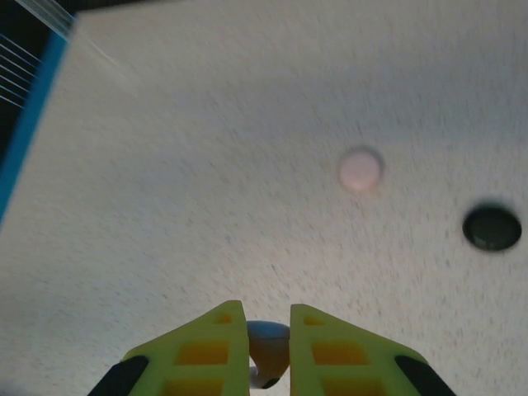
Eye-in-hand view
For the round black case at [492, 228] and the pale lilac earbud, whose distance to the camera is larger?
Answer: The round black case
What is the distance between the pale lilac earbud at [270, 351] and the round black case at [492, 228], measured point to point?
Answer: 313 millimetres
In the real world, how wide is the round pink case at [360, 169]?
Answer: 46 millimetres
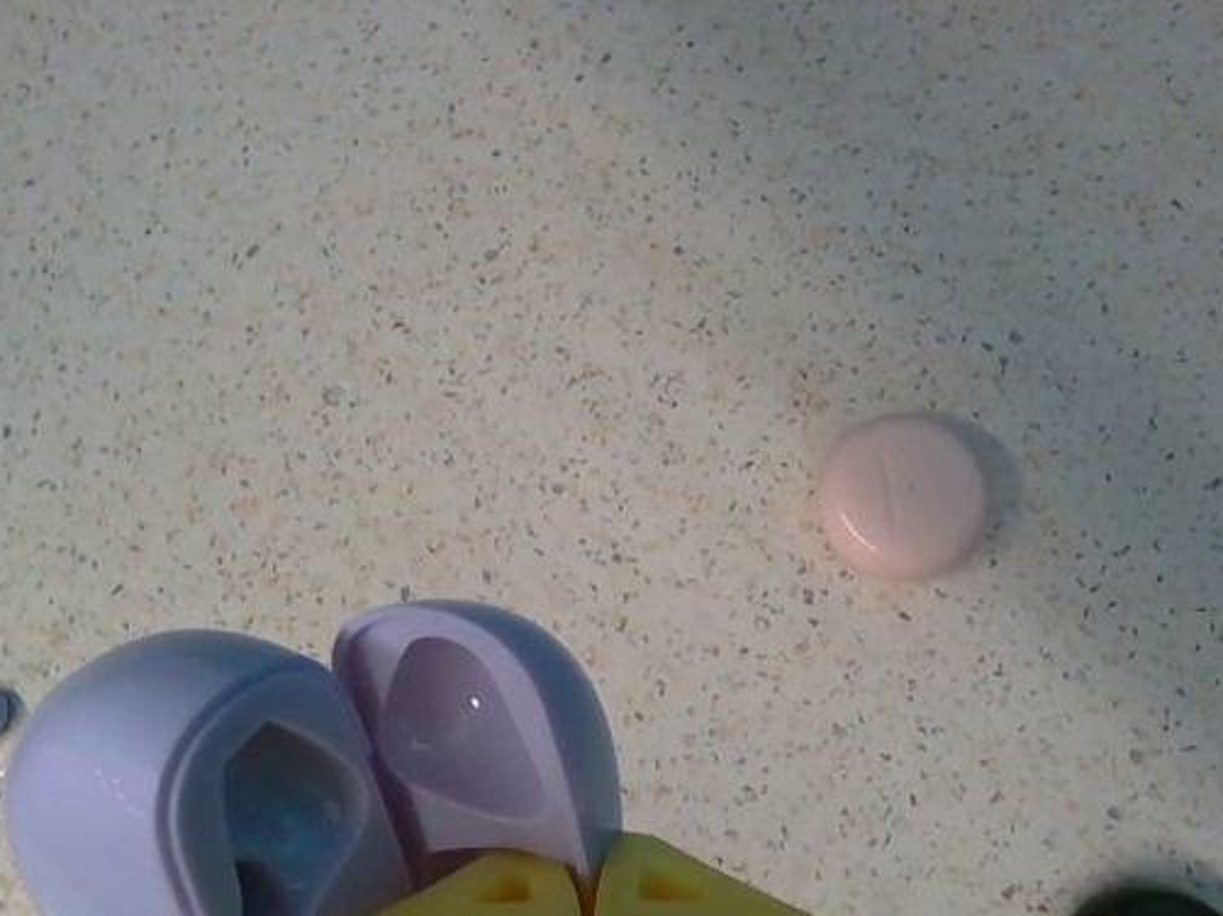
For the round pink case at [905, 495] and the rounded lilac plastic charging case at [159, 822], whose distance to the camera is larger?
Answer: The round pink case
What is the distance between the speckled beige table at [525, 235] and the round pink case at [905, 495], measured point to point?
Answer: 153 millimetres
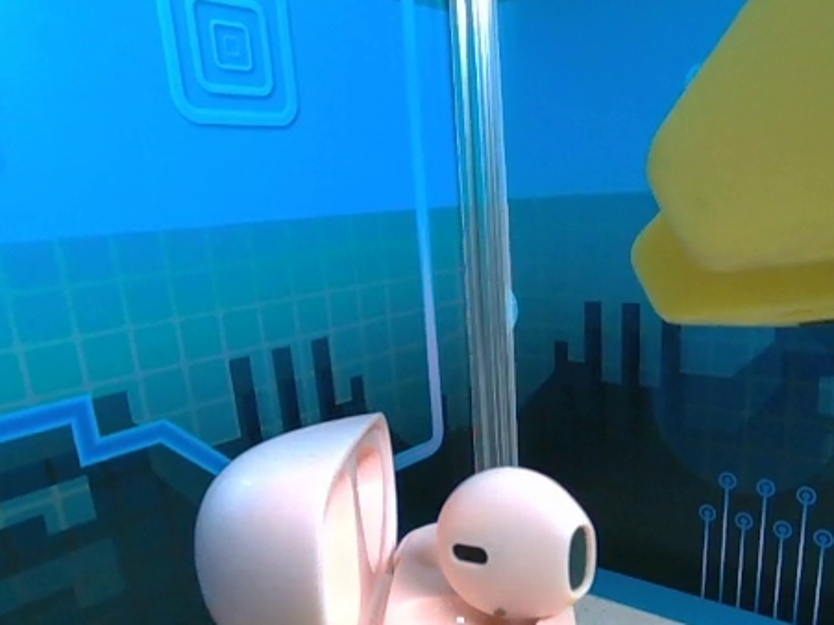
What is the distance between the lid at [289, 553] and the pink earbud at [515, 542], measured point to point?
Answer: 22 millimetres
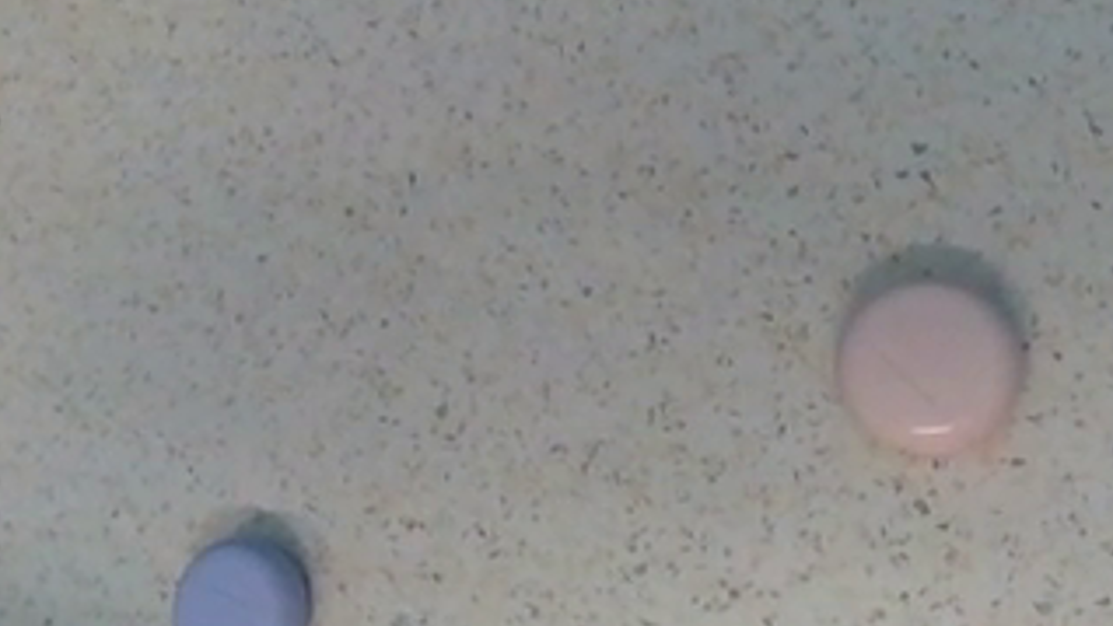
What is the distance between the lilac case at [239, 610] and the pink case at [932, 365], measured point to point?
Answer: 232 millimetres
